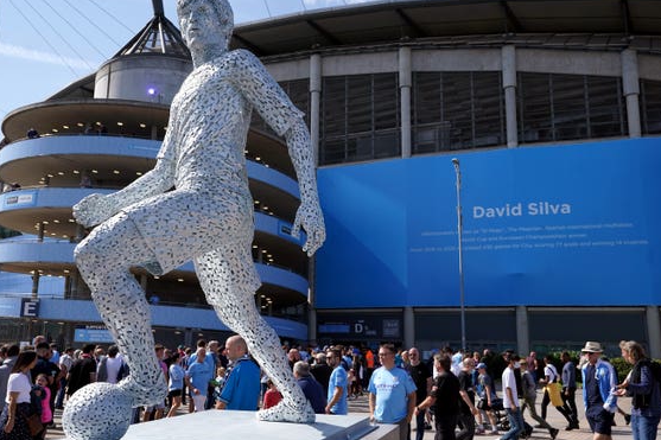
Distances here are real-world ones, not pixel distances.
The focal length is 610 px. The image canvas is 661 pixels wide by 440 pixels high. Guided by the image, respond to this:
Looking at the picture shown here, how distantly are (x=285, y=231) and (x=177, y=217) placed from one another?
26.3 m

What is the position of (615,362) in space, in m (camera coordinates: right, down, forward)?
(11.23, 5.62, 24.30)

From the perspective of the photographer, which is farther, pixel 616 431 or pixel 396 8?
pixel 396 8

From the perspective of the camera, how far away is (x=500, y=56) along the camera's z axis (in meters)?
32.1

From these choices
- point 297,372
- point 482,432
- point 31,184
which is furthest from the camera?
point 31,184

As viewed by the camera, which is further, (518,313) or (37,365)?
(518,313)

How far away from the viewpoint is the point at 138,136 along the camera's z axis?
28926 mm

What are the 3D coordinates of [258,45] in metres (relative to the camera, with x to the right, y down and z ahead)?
(-4.46, -10.73, 37.48)

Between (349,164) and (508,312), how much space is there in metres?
11.1

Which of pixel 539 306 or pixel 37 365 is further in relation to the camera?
pixel 539 306

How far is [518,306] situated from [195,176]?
2684 cm

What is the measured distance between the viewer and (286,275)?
29.7m

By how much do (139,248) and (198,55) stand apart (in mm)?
1709

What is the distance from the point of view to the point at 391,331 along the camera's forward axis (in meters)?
30.7

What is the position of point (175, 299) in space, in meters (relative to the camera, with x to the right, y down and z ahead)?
(-7.84, 4.01, 30.57)

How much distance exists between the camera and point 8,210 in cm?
2629

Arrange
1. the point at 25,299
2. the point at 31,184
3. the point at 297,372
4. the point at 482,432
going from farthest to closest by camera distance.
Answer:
the point at 31,184 → the point at 25,299 → the point at 482,432 → the point at 297,372

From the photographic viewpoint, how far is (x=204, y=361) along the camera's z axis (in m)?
10.7

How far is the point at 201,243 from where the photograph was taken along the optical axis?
353 centimetres

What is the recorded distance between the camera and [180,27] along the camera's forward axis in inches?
173

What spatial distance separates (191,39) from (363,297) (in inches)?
1067

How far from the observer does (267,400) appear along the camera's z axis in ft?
20.2

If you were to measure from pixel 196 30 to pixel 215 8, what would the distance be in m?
0.21
